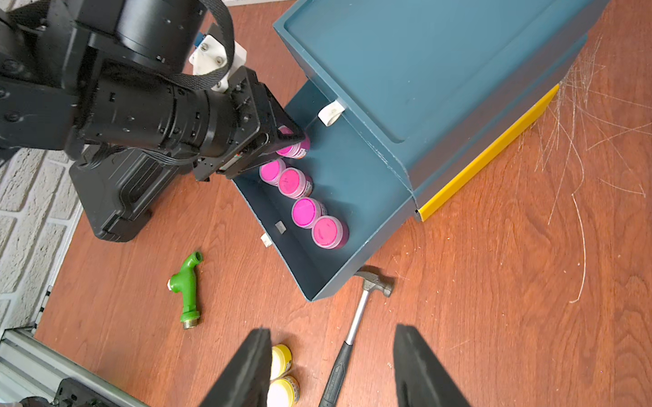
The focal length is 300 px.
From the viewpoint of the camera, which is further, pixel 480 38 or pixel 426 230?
pixel 426 230

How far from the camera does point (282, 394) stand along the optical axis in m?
0.395

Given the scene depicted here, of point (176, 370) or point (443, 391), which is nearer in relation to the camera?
point (443, 391)

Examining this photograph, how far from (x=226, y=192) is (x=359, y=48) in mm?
364

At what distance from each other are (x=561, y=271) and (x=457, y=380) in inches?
6.36

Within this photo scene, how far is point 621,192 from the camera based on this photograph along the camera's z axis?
1.076 feet

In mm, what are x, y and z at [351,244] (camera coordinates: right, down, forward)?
(30, 43, 366)

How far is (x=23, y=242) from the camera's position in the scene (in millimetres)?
645

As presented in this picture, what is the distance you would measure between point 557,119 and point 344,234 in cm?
29.6

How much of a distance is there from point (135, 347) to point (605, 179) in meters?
0.699

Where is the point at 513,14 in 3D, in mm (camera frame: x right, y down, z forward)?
(128, -120, 193)

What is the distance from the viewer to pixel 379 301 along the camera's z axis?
40.3 centimetres

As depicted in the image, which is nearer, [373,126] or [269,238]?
[373,126]

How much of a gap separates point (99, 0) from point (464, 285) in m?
0.407

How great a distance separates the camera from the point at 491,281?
14.20 inches

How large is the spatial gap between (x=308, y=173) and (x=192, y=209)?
0.833ft

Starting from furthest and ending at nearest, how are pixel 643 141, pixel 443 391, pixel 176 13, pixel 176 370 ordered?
pixel 176 370, pixel 643 141, pixel 176 13, pixel 443 391

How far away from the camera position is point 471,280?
14.53 inches

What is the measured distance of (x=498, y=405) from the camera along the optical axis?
1.112 feet

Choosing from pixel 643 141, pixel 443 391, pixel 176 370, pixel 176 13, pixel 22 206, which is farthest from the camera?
pixel 22 206

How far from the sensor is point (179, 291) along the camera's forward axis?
505mm

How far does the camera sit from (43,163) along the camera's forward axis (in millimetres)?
648

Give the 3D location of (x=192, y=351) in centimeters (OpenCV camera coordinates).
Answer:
(-20.0, 20.6, 48.8)
